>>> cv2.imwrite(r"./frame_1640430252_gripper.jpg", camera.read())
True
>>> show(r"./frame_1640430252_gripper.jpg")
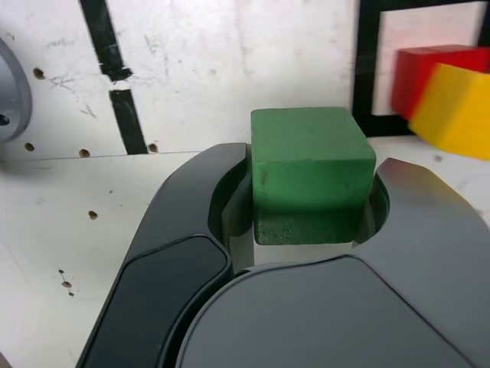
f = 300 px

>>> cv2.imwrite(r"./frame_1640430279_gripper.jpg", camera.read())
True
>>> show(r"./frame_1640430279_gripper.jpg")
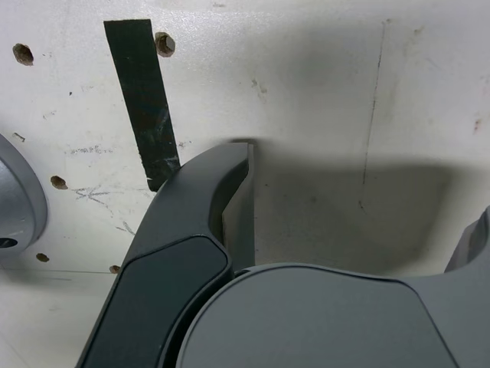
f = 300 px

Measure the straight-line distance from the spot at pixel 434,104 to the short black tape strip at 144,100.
The distance of the spot at pixel 434,104 from the short black tape strip at 144,100 is about 12.0 cm.
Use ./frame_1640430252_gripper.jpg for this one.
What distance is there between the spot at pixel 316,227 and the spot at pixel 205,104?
The spot at pixel 205,104 lies at a distance from the spot at pixel 316,227 of about 15.7 cm.
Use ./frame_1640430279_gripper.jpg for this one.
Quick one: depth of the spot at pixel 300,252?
The spot at pixel 300,252 has a depth from the camera of 16.7 cm.
